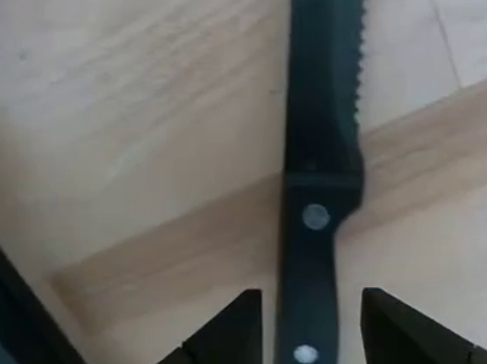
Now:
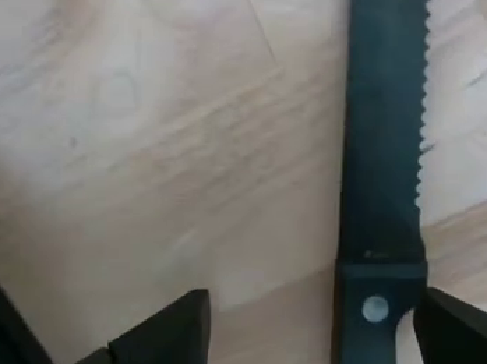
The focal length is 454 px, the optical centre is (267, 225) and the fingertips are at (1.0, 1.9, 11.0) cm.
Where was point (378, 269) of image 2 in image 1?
[318, 179]
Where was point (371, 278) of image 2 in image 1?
[312, 187]
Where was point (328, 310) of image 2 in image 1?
[270, 217]
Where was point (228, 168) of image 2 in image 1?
[169, 79]
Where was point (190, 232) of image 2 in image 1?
[136, 144]
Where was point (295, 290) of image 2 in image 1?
[239, 199]
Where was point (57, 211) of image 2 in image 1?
[10, 123]
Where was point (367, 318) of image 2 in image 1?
[308, 226]
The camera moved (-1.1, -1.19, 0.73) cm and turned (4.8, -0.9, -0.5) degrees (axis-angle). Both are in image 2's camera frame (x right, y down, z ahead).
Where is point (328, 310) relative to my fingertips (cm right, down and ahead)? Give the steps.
Match in image 1: (270, 217)
Lens distortion: small
Corrected for the turn = (270, 217) rotated by (-4.8, 0.9, 0.5) degrees = (277, 255)
Parallax in y = 255 − 310 = -55 px
Pixels from centre = 255 − 225 = 30 px
Depth = (focal length × move down − pixels from centre × move ahead) ÷ parallax = (454 × (-1.19) − 30 × 0.73) ÷ (-55) = (-540.26 − 21.9) ÷ (-55) = -562.16 ÷ (-55) = 10.2 cm
Right of the camera = (x − centre x) × depth ÷ focal length = (328 − 267) × 10.2 ÷ 454 = 1.4 cm
Down from the camera = (y − centre y) × depth ÷ focal length = (310 − 225) × 10.2 ÷ 454 = 1.9 cm
From the fingertips = (right, down, depth) − fingertips = (1.4, 1.9, 10.2) − (1.0, 1.9, 11.0) = (0.4, 0.0, -0.8) cm
Would the fingertips close on that exact spot? yes
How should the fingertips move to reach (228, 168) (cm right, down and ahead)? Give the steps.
Match in image 1: (169, 79)
Lens distortion: small
Corrected for the turn = (169, 79) rotated by (-4.8, 0.9, 0.5) degrees = (180, 120)
Parallax in x = 180 − 228 = -48 px
Pixels from centre = 180 − 267 = -87 px
Depth = (focal length × move right − pixels from centre × move ahead) ÷ parallax = (454 × (-1.1) − (-87) × 0.73) ÷ (-48) = (-499.4 − (-63.51)) ÷ (-48) = -435.89 ÷ (-48) = 9.1 cm
Right of the camera = (x − centre x) × depth ÷ focal length = (228 − 267) × 9.1 ÷ 454 = -0.8 cm
Down from the camera = (y − centre y) × depth ÷ focal length = (168 − 225) × 9.1 ÷ 454 = -1.1 cm
From the fingertips = (right, down, depth) − fingertips = (-0.8, -1.1, 9.1) − (1.0, 1.9, 11.0) = (-1.8, -3.0, -1.9) cm
Would the fingertips close on that exact spot? no
